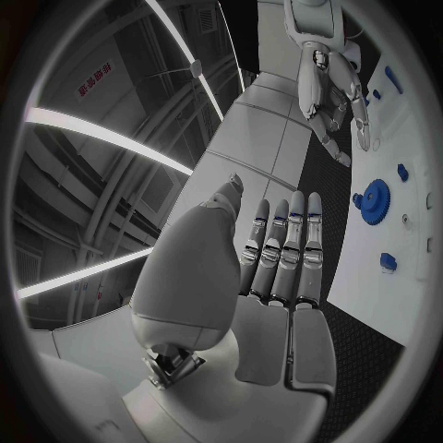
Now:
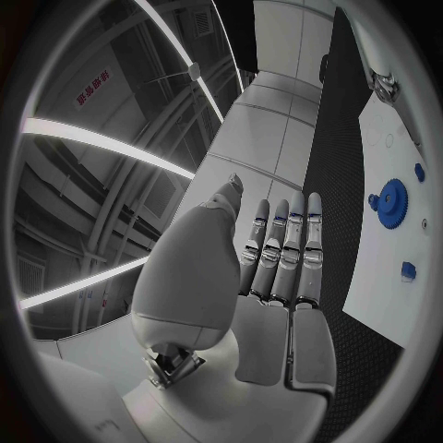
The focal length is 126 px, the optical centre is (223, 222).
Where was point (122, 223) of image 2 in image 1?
[119, 216]
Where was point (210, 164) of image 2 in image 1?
[209, 162]
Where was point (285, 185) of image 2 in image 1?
[281, 185]
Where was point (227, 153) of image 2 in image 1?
[225, 151]
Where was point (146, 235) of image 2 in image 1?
[142, 229]
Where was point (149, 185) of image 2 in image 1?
[147, 180]
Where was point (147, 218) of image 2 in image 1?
[144, 212]
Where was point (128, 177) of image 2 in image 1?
[127, 170]
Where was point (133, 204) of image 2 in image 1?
[130, 197]
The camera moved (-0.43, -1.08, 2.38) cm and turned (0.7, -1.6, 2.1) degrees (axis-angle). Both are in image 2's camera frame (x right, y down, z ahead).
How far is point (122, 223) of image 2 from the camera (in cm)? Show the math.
In image 1: (119, 216)
Lens distortion: too large to triangulate
Estimated depth ≈ 202.6 cm
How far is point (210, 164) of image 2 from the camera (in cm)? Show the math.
In image 1: (209, 162)
Lens distortion: too large to triangulate
Estimated depth ≈ 142.9 cm
